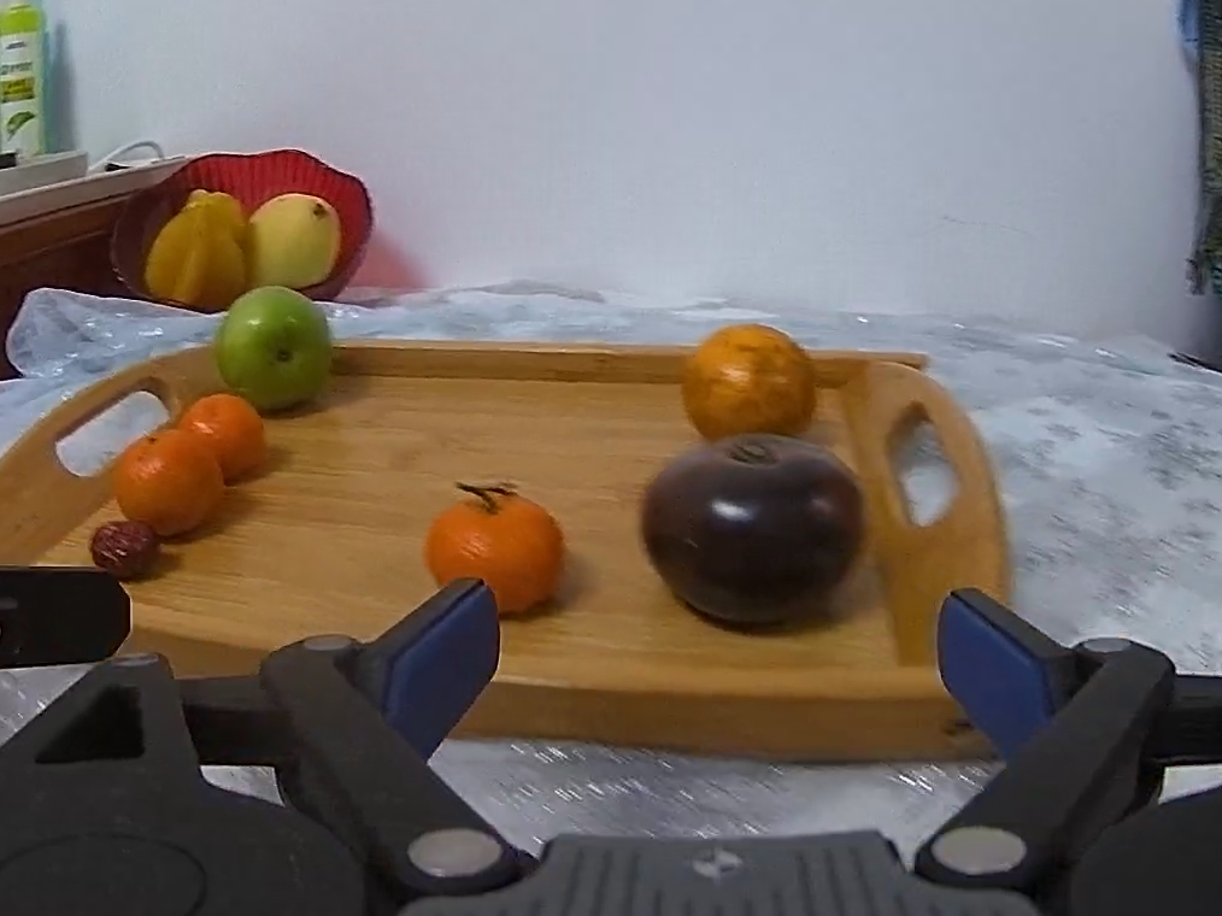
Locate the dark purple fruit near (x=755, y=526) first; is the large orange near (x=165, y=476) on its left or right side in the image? left
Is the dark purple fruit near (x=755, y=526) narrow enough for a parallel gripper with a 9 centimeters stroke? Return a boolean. true
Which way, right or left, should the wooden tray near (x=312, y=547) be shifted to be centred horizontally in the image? right
